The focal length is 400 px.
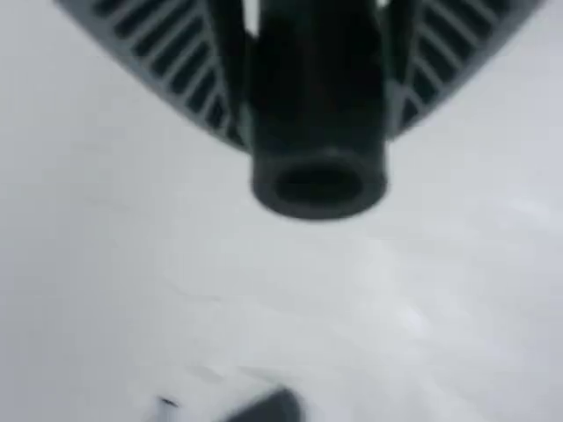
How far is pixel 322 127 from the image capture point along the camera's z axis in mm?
79

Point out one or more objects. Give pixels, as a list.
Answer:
- black sleeve (318,180)

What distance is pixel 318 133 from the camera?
7.9cm

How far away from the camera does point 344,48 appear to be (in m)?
0.081

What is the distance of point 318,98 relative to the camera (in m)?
0.080

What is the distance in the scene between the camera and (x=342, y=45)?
0.267 feet

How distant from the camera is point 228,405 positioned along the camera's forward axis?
29.9 cm

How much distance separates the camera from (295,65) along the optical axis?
0.082m

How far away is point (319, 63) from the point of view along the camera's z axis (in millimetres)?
81
